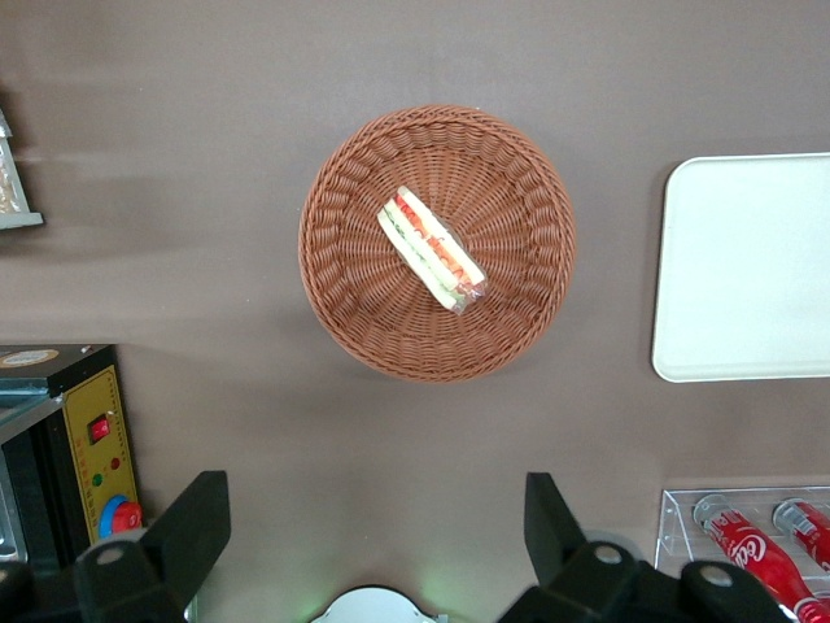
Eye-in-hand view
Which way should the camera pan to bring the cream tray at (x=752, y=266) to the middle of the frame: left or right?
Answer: right
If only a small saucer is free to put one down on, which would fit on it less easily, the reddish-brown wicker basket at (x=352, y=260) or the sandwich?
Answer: the reddish-brown wicker basket
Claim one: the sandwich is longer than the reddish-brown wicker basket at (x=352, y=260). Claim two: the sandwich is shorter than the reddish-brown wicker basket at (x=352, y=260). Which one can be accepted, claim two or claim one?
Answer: claim two
